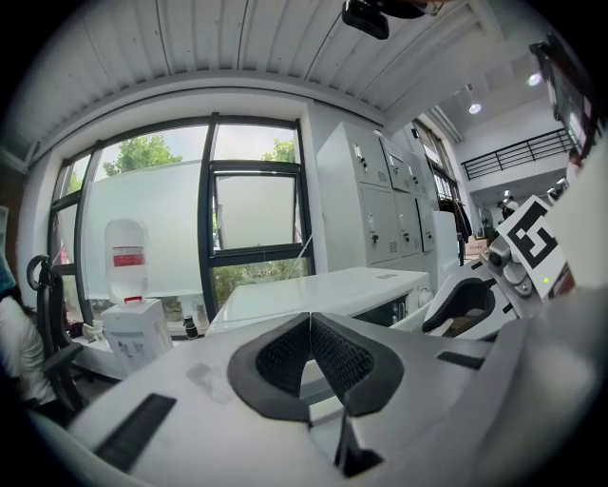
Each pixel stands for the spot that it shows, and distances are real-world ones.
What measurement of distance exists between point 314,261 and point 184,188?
4.403 feet

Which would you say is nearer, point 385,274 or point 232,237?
point 385,274

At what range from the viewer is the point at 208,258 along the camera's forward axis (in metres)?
0.999

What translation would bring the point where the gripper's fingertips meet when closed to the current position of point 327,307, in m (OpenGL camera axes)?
(0.018, -0.033, -0.072)

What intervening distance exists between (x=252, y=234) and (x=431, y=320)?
1344 millimetres

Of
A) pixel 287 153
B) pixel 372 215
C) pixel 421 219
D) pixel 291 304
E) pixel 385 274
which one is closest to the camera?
pixel 291 304

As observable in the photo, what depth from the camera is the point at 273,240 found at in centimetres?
134.8

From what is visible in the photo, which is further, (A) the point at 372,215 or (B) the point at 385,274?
(A) the point at 372,215

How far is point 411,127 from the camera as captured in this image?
1.985 meters

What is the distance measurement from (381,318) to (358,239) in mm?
486

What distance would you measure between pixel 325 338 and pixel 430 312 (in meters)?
0.155

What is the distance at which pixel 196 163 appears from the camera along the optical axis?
3.371 feet

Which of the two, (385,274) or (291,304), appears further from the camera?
(385,274)

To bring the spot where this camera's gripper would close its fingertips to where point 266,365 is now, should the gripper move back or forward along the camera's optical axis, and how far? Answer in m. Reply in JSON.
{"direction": "back", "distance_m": 0.055}

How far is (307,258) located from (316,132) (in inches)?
47.00

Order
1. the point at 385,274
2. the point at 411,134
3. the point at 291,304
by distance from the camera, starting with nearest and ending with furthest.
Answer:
1. the point at 291,304
2. the point at 385,274
3. the point at 411,134

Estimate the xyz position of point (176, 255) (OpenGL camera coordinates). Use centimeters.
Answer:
(-108.3, -10.3, -94.0)

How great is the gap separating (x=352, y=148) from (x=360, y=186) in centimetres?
25.0

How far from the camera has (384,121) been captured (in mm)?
1496

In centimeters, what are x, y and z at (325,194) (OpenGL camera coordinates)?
(13.3, 36.0, -103.1)

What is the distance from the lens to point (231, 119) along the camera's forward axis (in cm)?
114.8

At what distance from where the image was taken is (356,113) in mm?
1381

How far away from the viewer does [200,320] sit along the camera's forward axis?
1.057 metres

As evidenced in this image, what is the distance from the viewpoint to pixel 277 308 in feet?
0.645

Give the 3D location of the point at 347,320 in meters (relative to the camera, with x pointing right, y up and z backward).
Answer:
(0.026, -0.051, -0.087)

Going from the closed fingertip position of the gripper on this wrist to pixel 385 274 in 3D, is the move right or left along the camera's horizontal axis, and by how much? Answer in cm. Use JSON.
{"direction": "right", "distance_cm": 18.1}

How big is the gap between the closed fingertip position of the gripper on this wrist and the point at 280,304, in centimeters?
12.1
